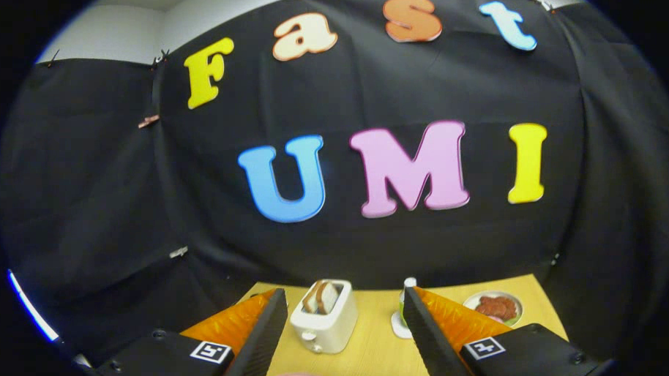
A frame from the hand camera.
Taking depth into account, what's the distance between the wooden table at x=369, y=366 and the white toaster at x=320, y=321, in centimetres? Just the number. 20.1
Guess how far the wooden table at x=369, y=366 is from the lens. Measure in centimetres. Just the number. 44.2
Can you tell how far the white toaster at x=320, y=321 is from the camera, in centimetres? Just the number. 49.2
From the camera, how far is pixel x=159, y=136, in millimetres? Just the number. 903
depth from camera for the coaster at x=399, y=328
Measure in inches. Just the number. 22.2
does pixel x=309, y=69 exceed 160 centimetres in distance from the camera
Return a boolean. False
